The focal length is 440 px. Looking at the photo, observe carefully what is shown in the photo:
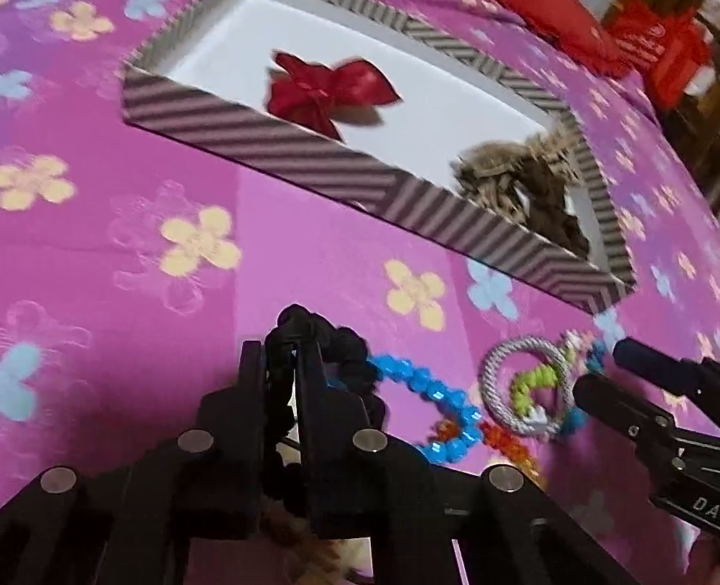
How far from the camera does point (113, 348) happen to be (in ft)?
0.478

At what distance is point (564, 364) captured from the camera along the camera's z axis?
22.6cm

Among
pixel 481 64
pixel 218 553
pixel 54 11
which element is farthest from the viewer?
pixel 481 64

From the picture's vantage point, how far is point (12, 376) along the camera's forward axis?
122 mm

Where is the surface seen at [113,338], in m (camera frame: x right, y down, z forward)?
(-0.091, 0.019, 0.148)

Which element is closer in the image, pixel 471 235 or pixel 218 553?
pixel 218 553

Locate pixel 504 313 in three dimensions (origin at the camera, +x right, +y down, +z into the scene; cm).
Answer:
(8.2, 1.3, 24.0)

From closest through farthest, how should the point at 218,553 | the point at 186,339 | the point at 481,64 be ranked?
the point at 218,553 < the point at 186,339 < the point at 481,64

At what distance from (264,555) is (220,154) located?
0.610 ft

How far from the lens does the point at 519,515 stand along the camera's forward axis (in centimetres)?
6.3

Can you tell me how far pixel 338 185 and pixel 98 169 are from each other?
12.0 centimetres

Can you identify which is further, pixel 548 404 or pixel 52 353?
pixel 548 404

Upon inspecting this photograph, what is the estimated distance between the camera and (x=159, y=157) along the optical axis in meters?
0.198

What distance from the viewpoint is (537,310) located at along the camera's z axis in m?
0.254

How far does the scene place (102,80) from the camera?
209 millimetres

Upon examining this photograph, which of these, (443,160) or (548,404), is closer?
(548,404)

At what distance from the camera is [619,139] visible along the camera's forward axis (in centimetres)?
53.0

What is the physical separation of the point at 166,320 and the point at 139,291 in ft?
0.056

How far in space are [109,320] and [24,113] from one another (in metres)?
0.140

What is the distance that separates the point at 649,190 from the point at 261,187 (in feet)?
1.665

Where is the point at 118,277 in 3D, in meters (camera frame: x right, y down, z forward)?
(-0.097, -0.005, 0.160)

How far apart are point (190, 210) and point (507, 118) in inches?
12.16

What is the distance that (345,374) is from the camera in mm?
136
